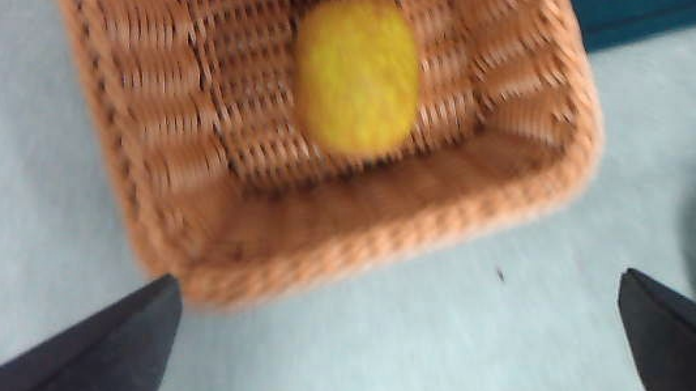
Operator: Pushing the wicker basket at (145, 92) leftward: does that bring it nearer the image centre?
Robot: No
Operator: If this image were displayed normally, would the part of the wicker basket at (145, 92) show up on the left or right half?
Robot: Left
